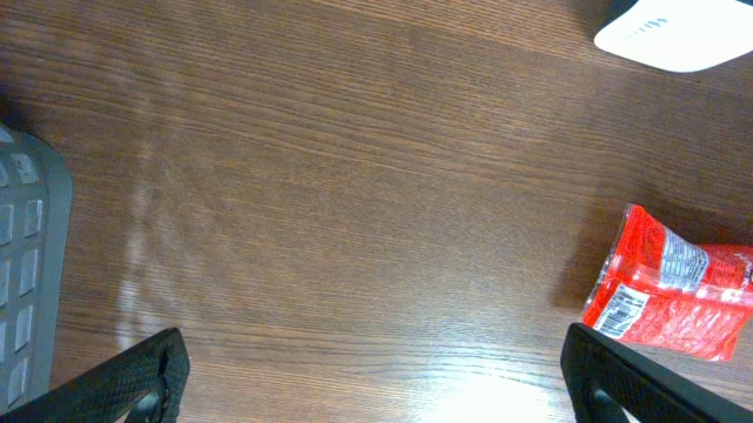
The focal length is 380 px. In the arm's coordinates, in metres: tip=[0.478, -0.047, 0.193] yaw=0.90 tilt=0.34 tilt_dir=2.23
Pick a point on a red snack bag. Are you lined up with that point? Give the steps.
Red snack bag: at (671, 300)
Going straight down, the gripper lands at: (354, 223)
Offset right in the picture ≈ 0.238 m
Offset up in the picture ≈ -0.054 m
Picture right, in the arm's axes = (cos(yaw), sin(yaw)) = (cos(0.90), sin(0.90)) = (0.622, 0.783)
Picture up, in the arm's axes = (-sin(yaw), cos(yaw)) = (-0.783, 0.622)
Move = offset right · picture right + offset up · picture up = 0.238 · (0.622, 0.783) + (-0.054) · (-0.783, 0.622) = (0.190, 0.153) m
Target = tip + move = (0.478, -0.047) + (0.190, 0.153) = (0.668, 0.106) m
Length of the move = √(0.190² + 0.153²) = 0.244 m
Lined up (within 0.02 m)? 0.244 ≥ 0.02, so no
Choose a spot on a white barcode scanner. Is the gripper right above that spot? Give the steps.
White barcode scanner: at (680, 35)
Going straight down, the gripper lands at: (354, 223)
Offset right in the picture ≈ 0.210 m
Offset up in the picture ≈ 0.132 m
Picture right, in the arm's axes = (cos(yaw), sin(yaw)) = (cos(0.90), sin(0.90)) = (0.622, 0.783)
Picture up, in the arm's axes = (-sin(yaw), cos(yaw)) = (-0.783, 0.622)
Move = offset right · picture right + offset up · picture up = 0.210 · (0.622, 0.783) + 0.132 · (-0.783, 0.622) = (0.027, 0.247) m
Target = tip + move = (0.478, -0.047) + (0.027, 0.247) = (0.505, 0.200) m
Length of the move = √(0.027² + 0.247²) = 0.248 m
Lined up (within 0.02 m)? 0.248 ≥ 0.02, so no
